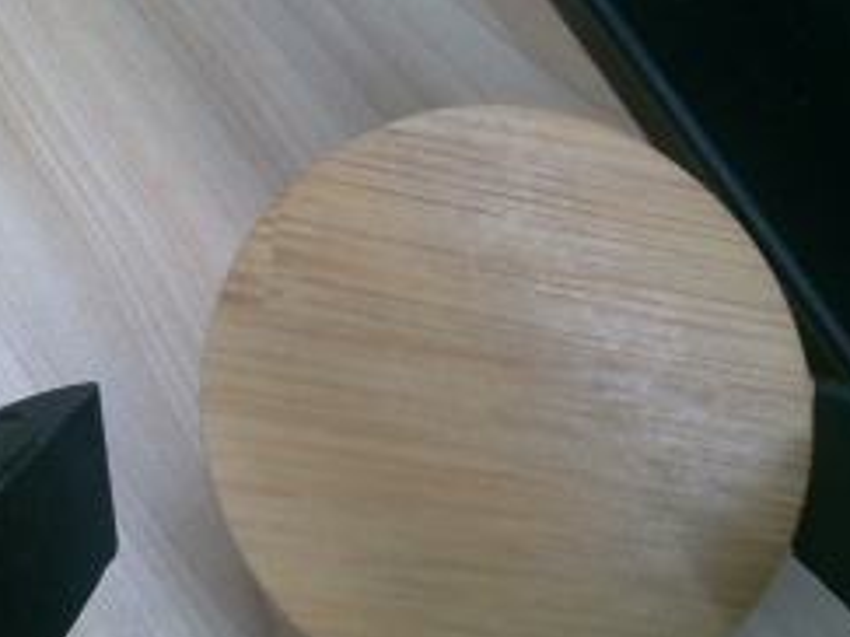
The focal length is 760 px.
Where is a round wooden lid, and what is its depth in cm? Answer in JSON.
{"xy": [508, 386], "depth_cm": 8.2}
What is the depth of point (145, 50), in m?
0.177
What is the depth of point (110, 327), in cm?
16.5
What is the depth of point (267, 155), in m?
0.175
